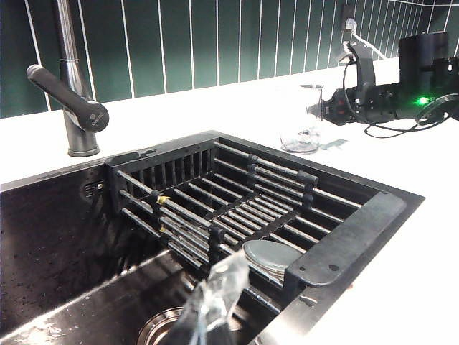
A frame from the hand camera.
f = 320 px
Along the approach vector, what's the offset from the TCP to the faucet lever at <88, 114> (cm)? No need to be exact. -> 36
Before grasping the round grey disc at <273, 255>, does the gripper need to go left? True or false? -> false
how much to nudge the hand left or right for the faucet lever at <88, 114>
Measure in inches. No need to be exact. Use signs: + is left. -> +8
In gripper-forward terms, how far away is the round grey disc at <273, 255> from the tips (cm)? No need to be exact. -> 22
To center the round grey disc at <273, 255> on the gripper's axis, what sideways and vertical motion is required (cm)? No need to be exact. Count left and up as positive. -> [-5, -19]
